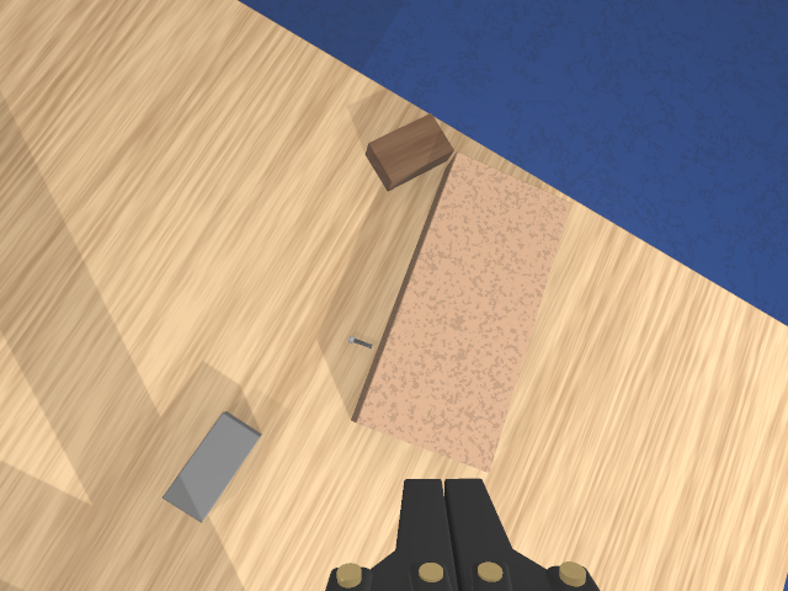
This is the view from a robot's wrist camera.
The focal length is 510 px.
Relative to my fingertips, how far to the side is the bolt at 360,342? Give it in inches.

Left: 1.7 inches

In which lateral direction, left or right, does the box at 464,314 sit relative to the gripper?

Right

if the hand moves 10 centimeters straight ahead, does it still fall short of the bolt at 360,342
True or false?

True

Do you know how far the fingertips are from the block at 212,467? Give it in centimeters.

About 27.8 centimeters

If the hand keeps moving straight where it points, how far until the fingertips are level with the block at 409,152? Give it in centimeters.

About 32.8 centimeters

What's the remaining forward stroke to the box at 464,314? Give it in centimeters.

About 27.3 centimeters

